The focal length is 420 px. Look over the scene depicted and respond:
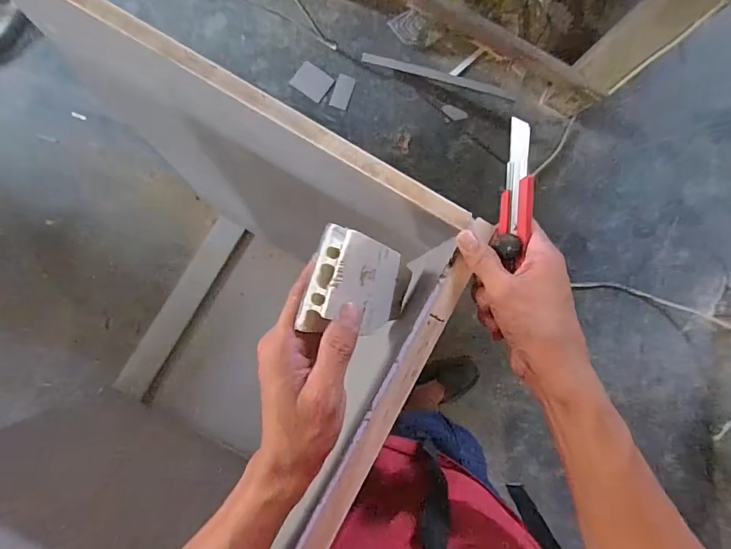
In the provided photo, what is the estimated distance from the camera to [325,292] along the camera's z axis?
0.27 m

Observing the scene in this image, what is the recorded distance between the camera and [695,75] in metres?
1.54

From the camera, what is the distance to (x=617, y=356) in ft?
4.62

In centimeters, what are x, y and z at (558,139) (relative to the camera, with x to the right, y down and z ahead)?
(67.0, -46.8, 146.6)

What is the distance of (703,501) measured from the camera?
1.38 metres

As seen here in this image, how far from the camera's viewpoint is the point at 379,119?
1.39m

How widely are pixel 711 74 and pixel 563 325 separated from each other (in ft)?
5.84

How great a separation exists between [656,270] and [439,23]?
1.06 m

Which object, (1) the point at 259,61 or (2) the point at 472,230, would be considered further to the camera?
(1) the point at 259,61

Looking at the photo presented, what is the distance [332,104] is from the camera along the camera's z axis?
1.37 m

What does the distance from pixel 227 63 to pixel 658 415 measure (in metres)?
1.79

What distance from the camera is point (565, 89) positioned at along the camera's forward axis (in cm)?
139.4

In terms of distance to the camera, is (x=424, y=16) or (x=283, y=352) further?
(x=424, y=16)

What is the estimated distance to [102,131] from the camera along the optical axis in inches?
49.63

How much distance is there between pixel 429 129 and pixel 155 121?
86.6 centimetres

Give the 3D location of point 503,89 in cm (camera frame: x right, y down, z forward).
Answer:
(47.2, -63.5, 144.9)

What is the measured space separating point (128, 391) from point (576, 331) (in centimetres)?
123.4

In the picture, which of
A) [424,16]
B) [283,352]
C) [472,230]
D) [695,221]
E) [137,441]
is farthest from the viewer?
[695,221]

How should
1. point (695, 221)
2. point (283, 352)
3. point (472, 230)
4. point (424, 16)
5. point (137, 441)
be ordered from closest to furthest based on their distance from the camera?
point (283, 352), point (472, 230), point (137, 441), point (424, 16), point (695, 221)

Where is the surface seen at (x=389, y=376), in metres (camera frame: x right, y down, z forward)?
(0.019, 0.082, 0.340)

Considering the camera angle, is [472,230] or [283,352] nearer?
[283,352]

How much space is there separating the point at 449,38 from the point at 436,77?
124 mm

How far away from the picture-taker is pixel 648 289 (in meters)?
1.39
